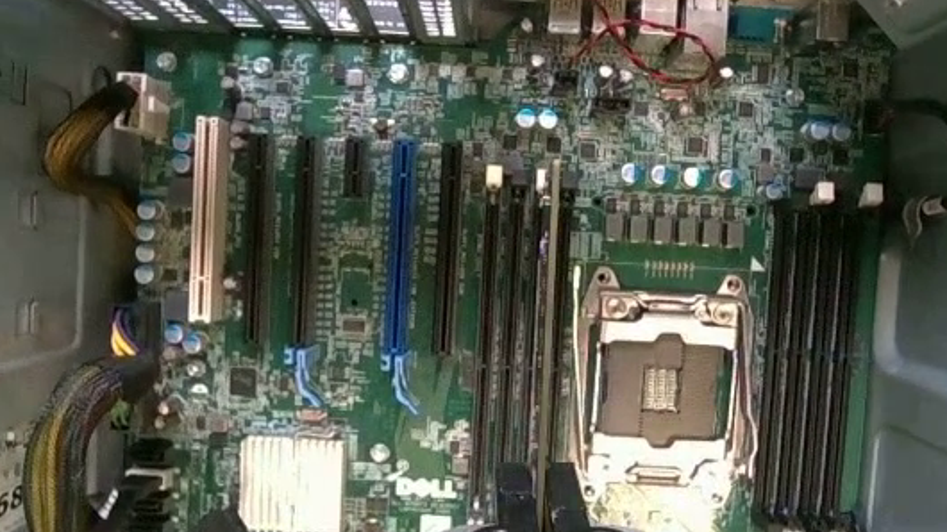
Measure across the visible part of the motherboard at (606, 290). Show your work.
True size ≈ 31.7 cm
Endpoints: (138, 286), (872, 293)
Apparent size = sqrt((872 - 138)^2 + (293 - 286)^2) = 734 px
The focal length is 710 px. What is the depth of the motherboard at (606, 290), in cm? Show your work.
Distance = focal length * true size / apparent size = 710 * 31.7 / 734 = 30.7 cm
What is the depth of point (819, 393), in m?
0.302
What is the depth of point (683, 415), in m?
0.303
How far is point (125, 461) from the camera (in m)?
0.305
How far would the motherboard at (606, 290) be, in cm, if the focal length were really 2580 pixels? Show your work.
Distance = focal length * true size / apparent size = 2580 * 31.7 / 734 = 111.4 cm
